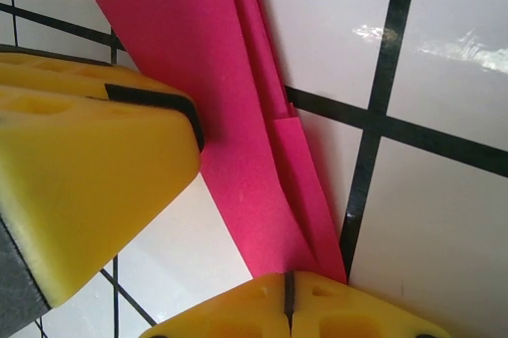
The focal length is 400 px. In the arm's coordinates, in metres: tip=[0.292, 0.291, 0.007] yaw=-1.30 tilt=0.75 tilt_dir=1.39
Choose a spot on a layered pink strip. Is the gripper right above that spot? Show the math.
Layered pink strip: at (224, 95)
Going straight down, the gripper lands at: (298, 289)
Offset right in the picture ≈ -0.017 m
Offset up in the picture ≈ 0.046 m
Picture right, in the arm's axes = (cos(yaw), sin(yaw)) = (cos(-1.30), sin(-1.30)) = (0.267, -0.964)
Picture up, in the arm's axes = (-sin(yaw), cos(yaw)) = (0.964, 0.267)
Move = offset right × picture right + offset up × picture up = -0.017 × (0.267, -0.964) + 0.046 × (0.964, 0.267) = (0.040, 0.029) m
Goal = tip + move = (0.292, 0.291) + (0.040, 0.029) = (0.332, 0.320) m
Length of the move = √(0.040² + 0.029²) = 0.049 m
Lined up (within 0.02 m)? 0.049 ≥ 0.02, so no
